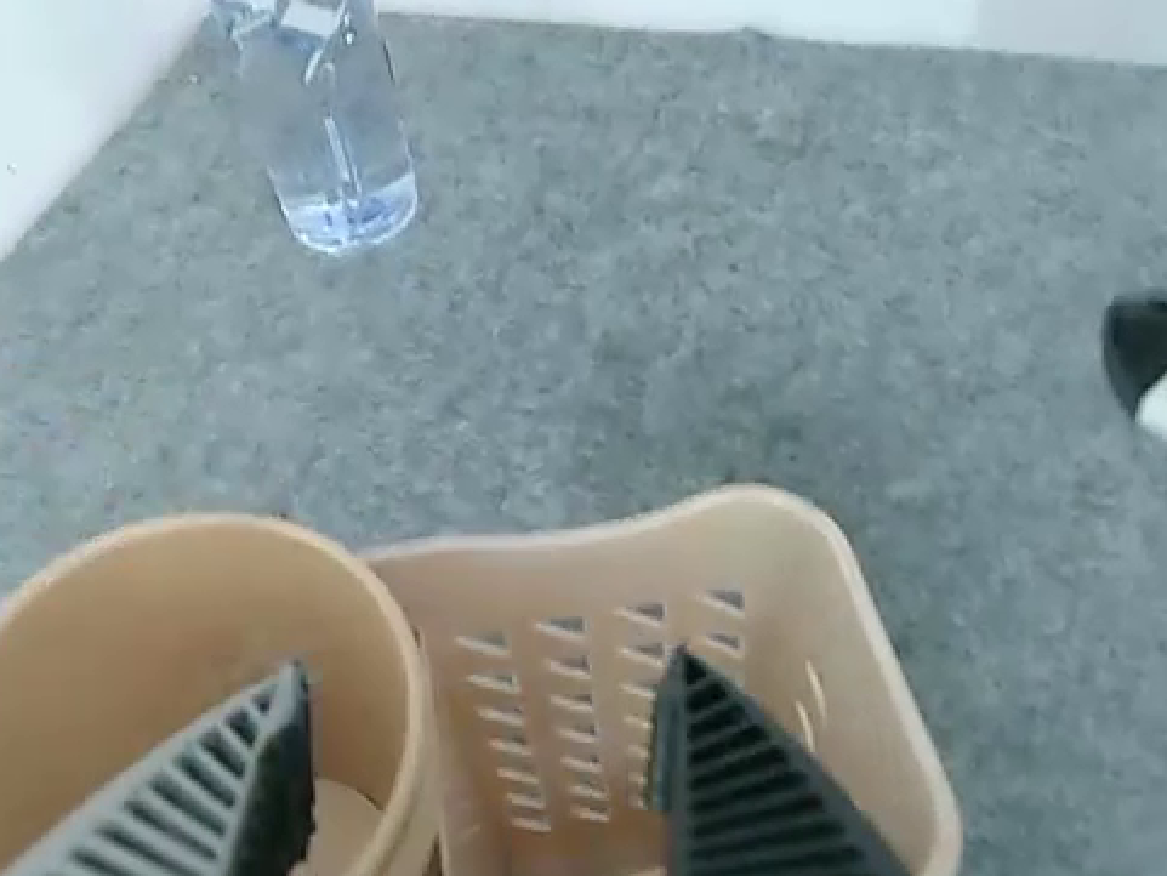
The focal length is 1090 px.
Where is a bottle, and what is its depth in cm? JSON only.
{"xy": [319, 88], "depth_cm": 43.0}
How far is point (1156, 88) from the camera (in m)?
0.456
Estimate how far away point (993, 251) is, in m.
0.419
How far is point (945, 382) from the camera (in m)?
0.387
